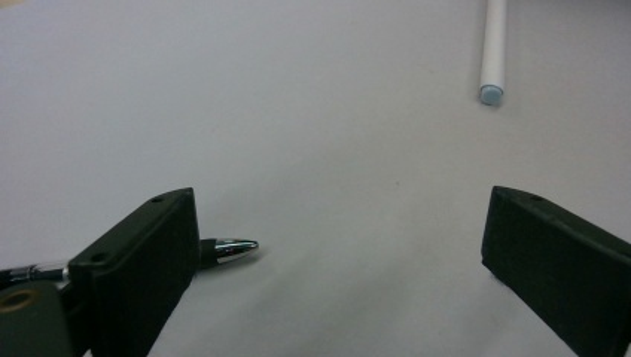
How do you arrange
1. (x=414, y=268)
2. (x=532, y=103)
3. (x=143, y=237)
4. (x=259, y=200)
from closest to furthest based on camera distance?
(x=143, y=237) → (x=414, y=268) → (x=259, y=200) → (x=532, y=103)

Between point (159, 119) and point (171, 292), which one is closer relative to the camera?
point (171, 292)

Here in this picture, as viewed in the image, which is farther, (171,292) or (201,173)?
(201,173)

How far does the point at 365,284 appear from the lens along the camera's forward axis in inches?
5.10

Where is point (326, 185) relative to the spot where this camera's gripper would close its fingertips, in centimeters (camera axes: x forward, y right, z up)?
(4.5, -0.4, 0.4)

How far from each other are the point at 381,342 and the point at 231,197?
9.2cm

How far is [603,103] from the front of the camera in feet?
0.608

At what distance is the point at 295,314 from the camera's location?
0.406ft

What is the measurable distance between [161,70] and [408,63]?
0.551 ft

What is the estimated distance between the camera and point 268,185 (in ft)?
0.526

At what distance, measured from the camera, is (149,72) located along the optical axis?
22.0 cm

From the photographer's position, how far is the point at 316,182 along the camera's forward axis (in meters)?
0.160

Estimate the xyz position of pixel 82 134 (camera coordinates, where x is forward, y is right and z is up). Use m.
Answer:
(0.187, -0.136, 0.026)

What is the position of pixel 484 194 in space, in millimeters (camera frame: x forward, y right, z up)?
(152, 80, -7)

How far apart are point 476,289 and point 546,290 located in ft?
0.186

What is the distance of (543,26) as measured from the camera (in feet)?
0.771

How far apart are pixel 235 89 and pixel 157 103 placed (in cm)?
4.9

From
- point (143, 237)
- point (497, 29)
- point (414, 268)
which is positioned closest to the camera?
point (143, 237)

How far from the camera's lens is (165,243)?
77 mm

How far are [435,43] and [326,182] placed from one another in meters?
0.141

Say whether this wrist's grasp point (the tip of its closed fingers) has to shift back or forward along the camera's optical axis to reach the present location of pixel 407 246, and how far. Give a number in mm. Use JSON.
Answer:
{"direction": "forward", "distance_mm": 25}

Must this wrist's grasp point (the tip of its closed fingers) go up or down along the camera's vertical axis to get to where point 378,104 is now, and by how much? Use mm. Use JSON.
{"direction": "up", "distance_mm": 51}

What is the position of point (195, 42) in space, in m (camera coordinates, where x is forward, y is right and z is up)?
(0.240, -0.090, 0.102)

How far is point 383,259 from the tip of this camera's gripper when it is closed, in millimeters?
39

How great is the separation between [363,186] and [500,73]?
0.116 metres

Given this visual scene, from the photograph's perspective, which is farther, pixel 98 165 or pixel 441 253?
pixel 98 165

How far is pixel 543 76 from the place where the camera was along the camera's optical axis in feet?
0.661
